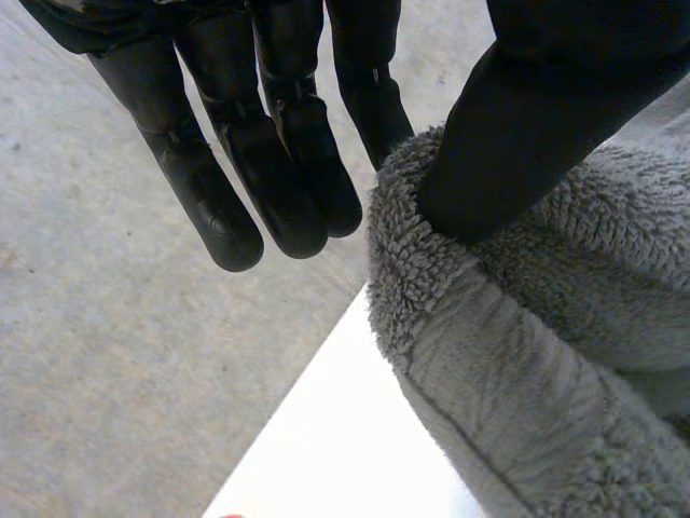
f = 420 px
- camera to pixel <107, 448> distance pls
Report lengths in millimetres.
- That's 551 millimetres.
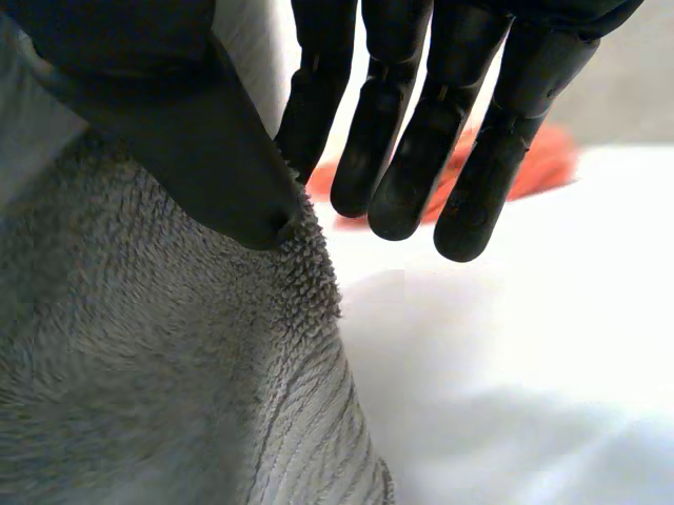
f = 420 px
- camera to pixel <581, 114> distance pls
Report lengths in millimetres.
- That's 640 millimetres.
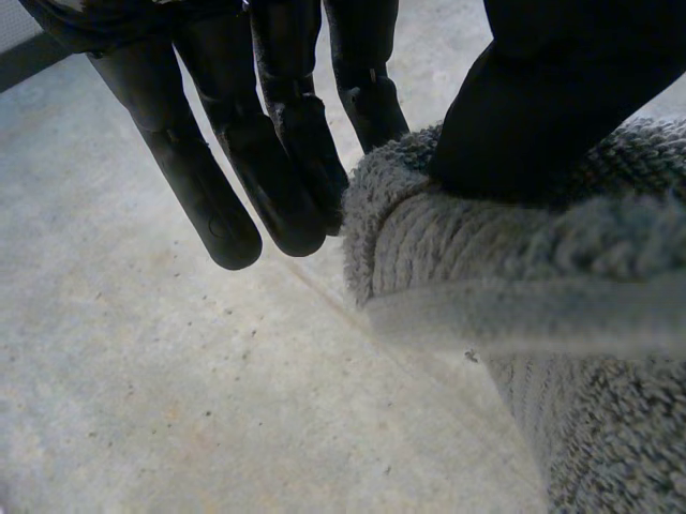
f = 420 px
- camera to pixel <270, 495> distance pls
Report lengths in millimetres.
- That's 597 millimetres.
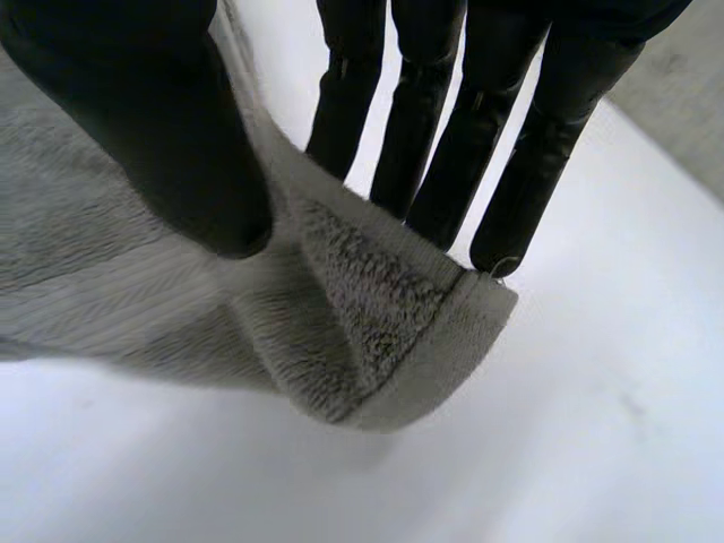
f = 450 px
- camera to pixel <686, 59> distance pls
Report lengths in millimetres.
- That's 505 millimetres.
